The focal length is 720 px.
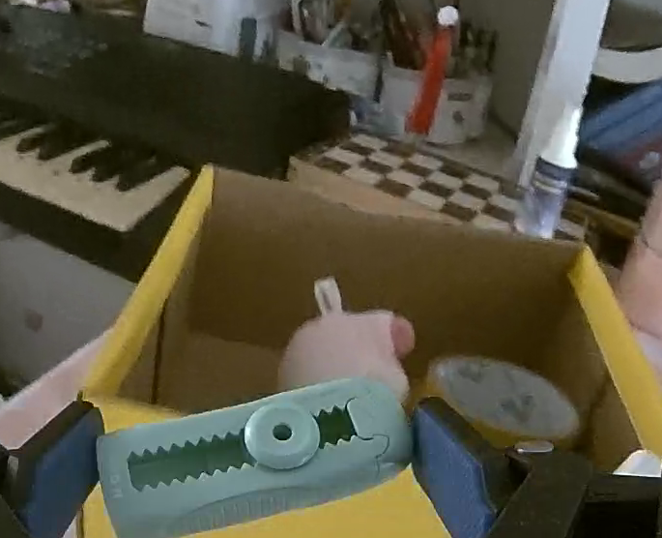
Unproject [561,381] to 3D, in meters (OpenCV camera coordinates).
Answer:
(0.135, 0.066, 0.404)

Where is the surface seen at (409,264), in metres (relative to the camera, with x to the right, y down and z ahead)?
(0.046, -0.002, 0.423)

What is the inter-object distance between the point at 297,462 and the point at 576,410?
0.912 feet

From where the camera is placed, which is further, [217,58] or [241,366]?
[217,58]

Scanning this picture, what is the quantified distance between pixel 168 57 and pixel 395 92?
0.920 feet

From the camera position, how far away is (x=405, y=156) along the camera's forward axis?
2.296 feet

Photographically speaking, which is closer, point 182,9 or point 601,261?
point 601,261

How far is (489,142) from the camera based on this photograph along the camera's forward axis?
2.977ft

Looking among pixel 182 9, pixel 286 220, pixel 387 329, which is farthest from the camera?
pixel 182 9

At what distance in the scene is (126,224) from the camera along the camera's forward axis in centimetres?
54.7

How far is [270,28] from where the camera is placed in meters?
0.899

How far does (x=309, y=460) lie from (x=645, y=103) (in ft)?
2.289

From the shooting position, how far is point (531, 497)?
8.9cm

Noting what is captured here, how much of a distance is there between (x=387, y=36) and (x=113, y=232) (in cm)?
47.4

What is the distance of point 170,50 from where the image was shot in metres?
0.799

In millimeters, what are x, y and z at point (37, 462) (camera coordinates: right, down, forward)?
(-47, 32, 107)

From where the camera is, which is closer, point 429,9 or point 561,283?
point 561,283

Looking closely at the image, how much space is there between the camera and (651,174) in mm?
723

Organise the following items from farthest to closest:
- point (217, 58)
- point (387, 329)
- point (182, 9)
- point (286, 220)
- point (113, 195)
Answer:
1. point (182, 9)
2. point (217, 58)
3. point (113, 195)
4. point (286, 220)
5. point (387, 329)

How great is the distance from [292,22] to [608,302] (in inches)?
25.71

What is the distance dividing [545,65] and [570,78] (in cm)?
3.7

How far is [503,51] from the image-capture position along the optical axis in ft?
2.998

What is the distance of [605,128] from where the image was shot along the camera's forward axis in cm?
72.6
